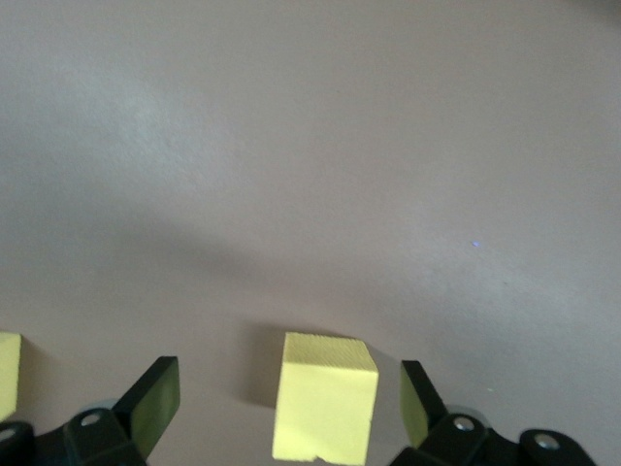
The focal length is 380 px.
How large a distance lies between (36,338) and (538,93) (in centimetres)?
42.2

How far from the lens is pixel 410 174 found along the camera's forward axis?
11.16 inches

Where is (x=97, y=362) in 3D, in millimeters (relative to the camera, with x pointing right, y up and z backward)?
(-164, -95, -283)

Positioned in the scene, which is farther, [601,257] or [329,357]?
[601,257]

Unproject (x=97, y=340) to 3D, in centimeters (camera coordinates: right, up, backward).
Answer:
(-16.3, -7.8, -28.2)

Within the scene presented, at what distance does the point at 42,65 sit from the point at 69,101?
0.101 ft

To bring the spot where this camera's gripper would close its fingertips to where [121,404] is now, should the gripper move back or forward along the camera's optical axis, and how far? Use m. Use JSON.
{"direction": "back", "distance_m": 0.048}

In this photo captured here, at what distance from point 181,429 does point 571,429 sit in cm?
31.1

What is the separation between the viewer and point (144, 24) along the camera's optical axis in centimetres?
26.9

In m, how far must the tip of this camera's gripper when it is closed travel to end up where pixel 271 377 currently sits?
0.14

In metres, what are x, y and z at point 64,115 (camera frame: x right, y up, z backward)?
(-0.181, 0.089, -0.271)

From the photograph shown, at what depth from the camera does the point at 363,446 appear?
0.23 meters

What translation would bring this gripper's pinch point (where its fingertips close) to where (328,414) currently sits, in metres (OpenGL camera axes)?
(0.020, -0.048, -0.068)

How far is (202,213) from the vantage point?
0.28 metres

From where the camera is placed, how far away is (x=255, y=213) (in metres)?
0.28

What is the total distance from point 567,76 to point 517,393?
0.25m

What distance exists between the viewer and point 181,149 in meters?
0.28

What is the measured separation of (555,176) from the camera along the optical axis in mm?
288

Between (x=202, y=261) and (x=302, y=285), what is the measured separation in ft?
0.25

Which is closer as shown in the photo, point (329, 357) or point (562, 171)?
point (329, 357)

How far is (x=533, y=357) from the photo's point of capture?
0.30 meters

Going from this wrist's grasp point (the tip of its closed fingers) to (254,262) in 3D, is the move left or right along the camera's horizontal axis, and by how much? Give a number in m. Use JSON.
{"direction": "left", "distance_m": 0.034}

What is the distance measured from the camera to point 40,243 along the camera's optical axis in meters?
0.28

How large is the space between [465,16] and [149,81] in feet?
0.78

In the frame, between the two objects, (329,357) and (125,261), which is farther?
(125,261)
